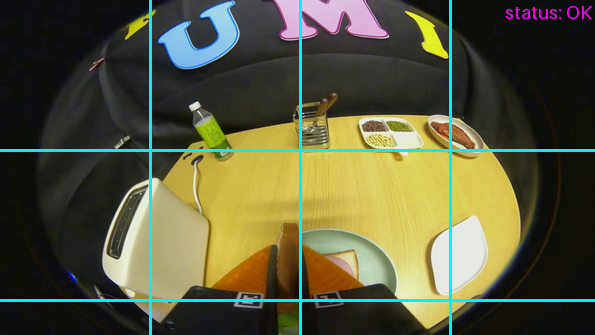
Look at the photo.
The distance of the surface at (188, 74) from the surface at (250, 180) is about 0.56 m.
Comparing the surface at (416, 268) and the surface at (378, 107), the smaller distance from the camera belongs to the surface at (416, 268).
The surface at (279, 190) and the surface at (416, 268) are 0.31 m apart.
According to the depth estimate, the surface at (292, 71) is 0.49 m from the camera.
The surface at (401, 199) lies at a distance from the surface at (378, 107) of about 0.45 m.
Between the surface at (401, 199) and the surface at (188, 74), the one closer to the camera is the surface at (401, 199).
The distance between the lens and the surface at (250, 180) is 0.40 m.
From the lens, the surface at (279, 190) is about 0.36 m away.
